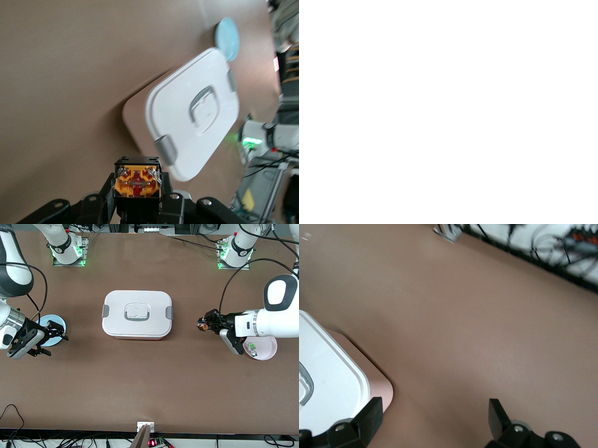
1. In 3D, how far are the fingertips from the box @ 327,378?
A: 195 mm
B: 131 mm
C: 291 mm
D: 88 mm
C
